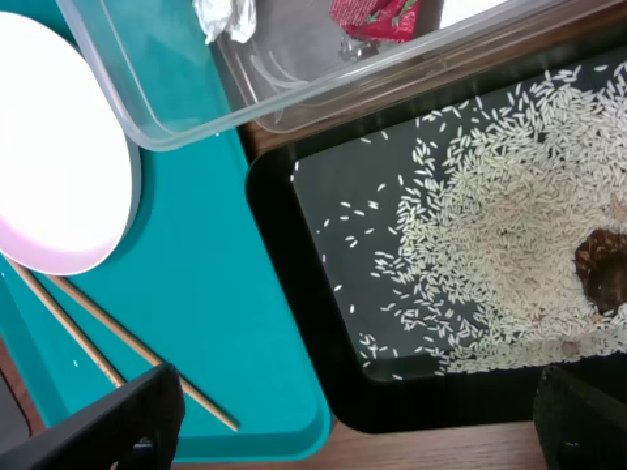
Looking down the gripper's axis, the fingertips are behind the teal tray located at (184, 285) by 20.7 centimeters.
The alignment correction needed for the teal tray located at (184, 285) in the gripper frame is 13.4 centimeters left and 10.0 centimeters down.
